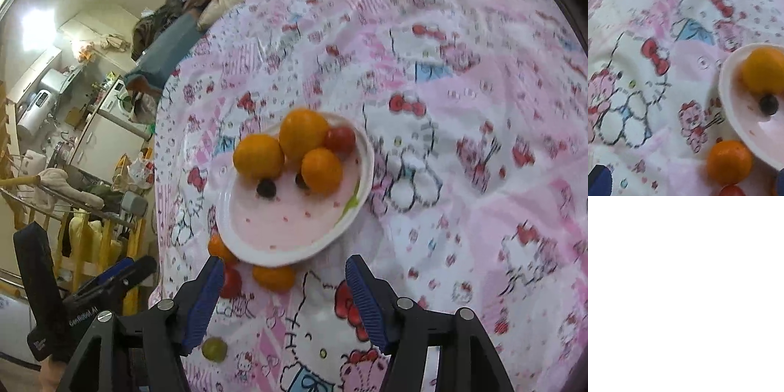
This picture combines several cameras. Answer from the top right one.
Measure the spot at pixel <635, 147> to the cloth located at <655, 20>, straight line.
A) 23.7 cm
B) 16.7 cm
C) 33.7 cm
B
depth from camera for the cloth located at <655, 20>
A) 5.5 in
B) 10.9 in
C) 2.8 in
B
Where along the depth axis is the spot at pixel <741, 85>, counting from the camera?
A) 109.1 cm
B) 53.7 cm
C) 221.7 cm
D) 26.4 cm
D
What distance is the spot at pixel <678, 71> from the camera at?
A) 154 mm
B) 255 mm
B
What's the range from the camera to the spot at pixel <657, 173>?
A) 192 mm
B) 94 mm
A
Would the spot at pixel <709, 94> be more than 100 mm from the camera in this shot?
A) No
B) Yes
B
